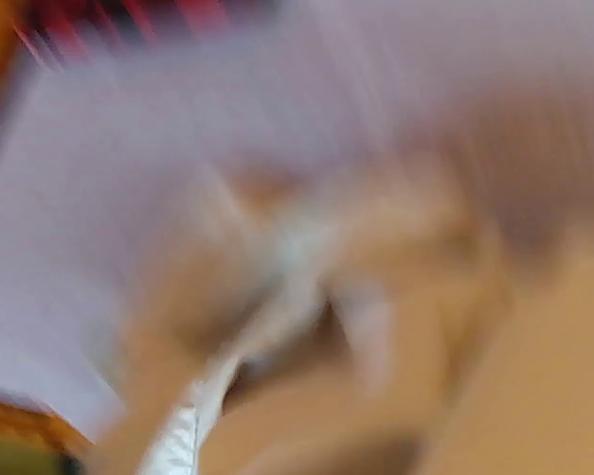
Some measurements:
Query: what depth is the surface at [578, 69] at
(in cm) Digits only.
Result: 34.8
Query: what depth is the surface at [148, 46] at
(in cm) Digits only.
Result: 52.7
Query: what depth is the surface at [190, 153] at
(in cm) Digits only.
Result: 46.5
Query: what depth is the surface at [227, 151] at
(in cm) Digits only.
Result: 45.0
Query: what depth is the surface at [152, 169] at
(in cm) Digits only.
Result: 47.9
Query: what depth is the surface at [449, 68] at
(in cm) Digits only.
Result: 38.9
